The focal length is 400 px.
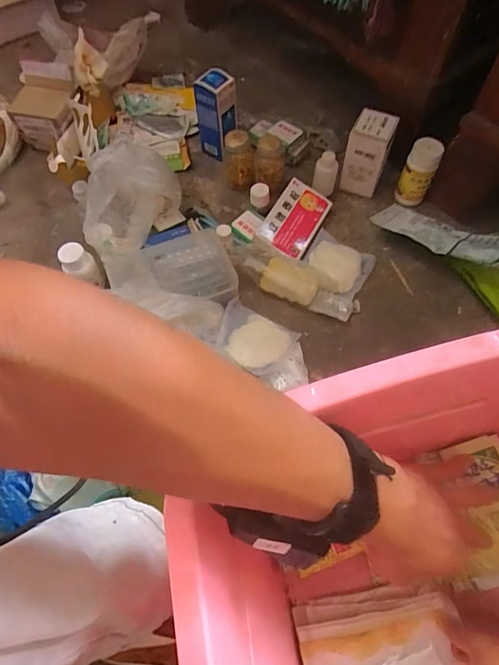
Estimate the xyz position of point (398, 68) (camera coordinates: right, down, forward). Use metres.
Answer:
(0.227, -0.403, 0.611)

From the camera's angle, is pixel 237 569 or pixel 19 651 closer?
pixel 19 651

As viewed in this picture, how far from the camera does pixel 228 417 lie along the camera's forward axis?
6.55 inches

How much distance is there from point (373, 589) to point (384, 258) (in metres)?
0.46

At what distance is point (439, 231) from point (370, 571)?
1.631 feet

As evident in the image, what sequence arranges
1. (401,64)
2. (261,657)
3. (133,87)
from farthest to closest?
(133,87) > (401,64) > (261,657)

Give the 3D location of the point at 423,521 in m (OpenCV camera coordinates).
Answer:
(0.117, 0.127, 0.270)

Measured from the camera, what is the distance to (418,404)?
0.980 feet

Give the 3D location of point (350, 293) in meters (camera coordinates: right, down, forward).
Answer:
(0.155, -0.059, 0.617)

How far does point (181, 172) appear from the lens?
73.2 centimetres

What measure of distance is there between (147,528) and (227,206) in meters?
0.53

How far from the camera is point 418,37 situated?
0.57 metres

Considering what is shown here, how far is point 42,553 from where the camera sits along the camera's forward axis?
0.832 feet

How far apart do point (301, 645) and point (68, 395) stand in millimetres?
380

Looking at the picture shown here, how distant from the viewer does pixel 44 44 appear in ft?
2.88

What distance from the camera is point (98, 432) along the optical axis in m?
0.14

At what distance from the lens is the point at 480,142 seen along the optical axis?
1.820ft

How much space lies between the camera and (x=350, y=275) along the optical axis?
0.61m

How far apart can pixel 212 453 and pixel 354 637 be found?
32.0cm

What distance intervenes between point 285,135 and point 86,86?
1.204ft

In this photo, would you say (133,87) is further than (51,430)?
Yes

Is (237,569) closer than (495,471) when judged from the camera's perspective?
Yes

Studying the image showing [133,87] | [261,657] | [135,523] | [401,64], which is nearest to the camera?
[261,657]
